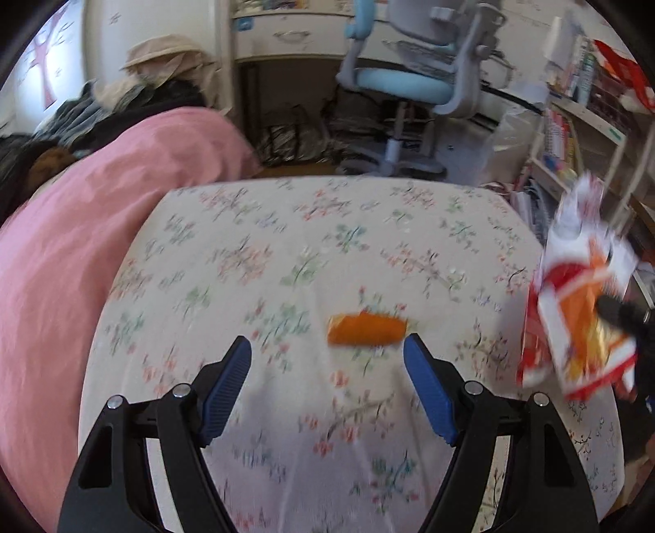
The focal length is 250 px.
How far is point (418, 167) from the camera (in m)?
0.929
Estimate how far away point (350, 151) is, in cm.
113.6
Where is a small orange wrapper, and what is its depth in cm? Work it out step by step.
Pixel: (367, 334)
Endpoints: (327, 329), (407, 329)
Span in the image = 407 - 327 = 80 px
True span: about 5.6 cm
Depth = focal length * true span / span in the image = 250 * 5.6 / 80 = 17.5 cm
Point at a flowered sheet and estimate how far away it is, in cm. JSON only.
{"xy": [287, 254], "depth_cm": 21.9}
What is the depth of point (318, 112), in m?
1.223
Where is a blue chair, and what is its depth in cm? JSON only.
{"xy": [409, 82], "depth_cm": 50.9}
